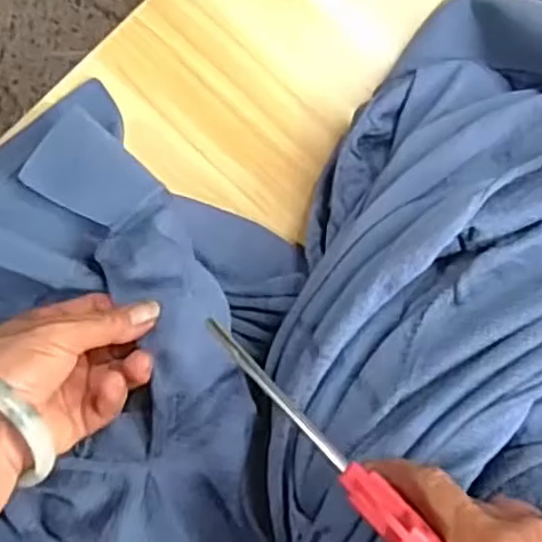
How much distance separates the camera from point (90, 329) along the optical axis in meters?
0.401

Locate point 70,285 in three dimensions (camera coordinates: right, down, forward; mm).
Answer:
(-120, 7, 449)

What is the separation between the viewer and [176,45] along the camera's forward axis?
0.515 meters

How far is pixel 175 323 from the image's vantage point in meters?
0.430

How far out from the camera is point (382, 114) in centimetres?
47.7

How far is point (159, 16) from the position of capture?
1.687 ft

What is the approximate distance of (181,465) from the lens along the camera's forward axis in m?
0.427

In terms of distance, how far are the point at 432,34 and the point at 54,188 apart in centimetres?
27.2

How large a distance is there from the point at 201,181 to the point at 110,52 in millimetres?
112

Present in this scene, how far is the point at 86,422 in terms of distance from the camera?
1.358 ft

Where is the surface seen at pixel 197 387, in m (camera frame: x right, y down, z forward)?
(-0.041, 0.064, 0.431)

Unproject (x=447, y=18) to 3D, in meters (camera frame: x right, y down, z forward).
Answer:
(0.121, -0.173, 0.486)

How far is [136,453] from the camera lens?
424 mm

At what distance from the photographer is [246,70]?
1.699 feet

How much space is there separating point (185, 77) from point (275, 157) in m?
0.086

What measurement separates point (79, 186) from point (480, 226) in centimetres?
24.7
